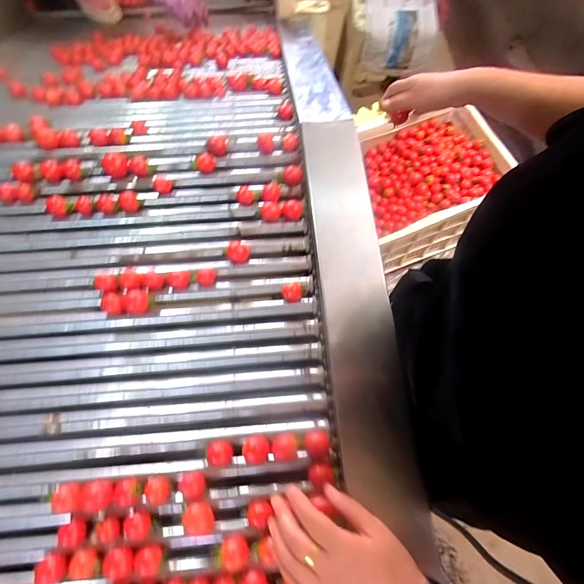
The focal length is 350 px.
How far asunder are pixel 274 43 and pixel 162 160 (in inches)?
21.06

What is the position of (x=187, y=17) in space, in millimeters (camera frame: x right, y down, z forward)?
(-282, -744, 947)

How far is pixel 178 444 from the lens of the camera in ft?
1.35

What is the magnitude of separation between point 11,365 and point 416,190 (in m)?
0.94

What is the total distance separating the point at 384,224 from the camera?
0.97m

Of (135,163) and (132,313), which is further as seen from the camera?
(135,163)

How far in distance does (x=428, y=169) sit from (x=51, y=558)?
1.04 metres

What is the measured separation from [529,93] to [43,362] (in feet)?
2.24

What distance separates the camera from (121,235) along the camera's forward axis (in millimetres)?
506

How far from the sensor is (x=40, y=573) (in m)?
0.36

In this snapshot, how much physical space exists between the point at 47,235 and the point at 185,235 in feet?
0.65

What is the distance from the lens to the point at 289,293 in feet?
1.51

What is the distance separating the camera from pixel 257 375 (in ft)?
1.45

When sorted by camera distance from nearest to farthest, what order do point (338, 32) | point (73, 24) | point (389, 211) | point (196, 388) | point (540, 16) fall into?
point (196, 388) → point (389, 211) → point (73, 24) → point (540, 16) → point (338, 32)

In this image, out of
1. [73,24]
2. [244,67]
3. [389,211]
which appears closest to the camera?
[244,67]

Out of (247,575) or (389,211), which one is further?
(389,211)

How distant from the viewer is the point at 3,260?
490 millimetres

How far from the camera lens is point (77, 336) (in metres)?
0.45

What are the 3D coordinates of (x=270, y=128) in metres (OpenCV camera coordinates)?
(-0.036, -0.274, 0.586)

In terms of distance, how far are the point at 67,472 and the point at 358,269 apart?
424 millimetres

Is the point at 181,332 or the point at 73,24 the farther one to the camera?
the point at 73,24

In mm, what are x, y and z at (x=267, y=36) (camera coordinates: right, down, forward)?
(-61, -653, 893)

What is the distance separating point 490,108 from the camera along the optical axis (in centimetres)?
44.9
